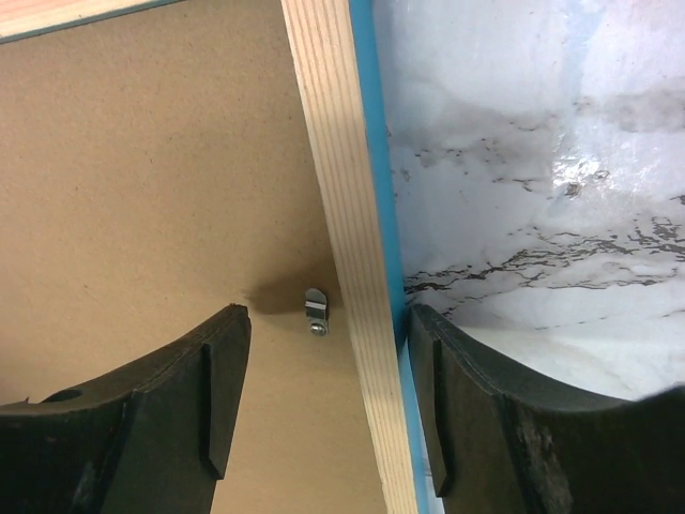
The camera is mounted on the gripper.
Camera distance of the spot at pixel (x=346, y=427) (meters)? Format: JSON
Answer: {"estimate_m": 0.189}
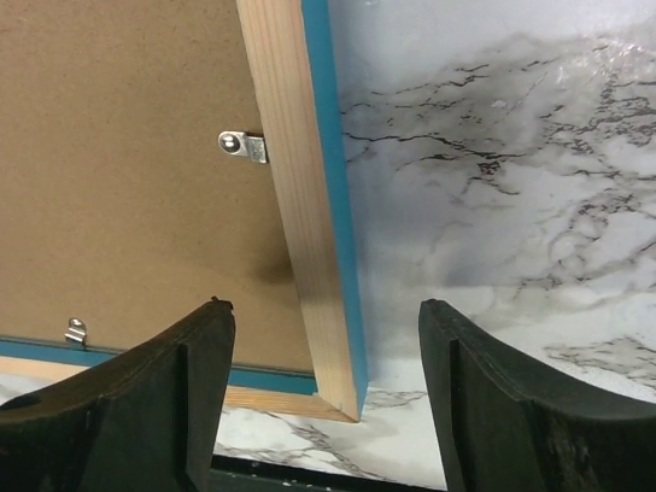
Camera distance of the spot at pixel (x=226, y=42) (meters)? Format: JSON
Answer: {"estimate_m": 0.117}
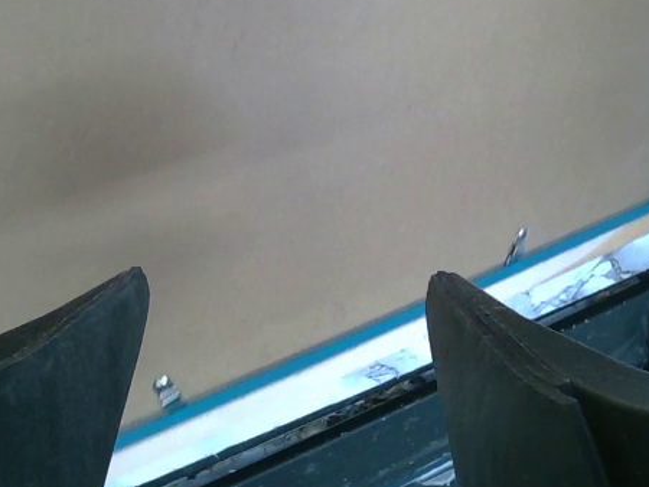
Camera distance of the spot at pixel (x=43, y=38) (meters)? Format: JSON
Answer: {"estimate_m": 0.169}
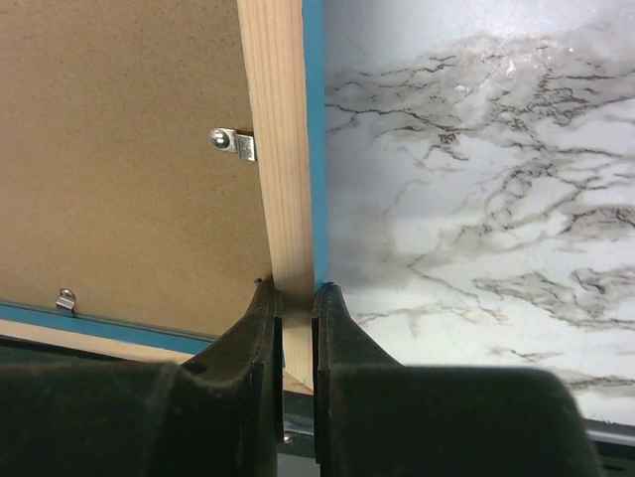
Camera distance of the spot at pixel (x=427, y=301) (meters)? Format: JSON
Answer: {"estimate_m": 0.199}
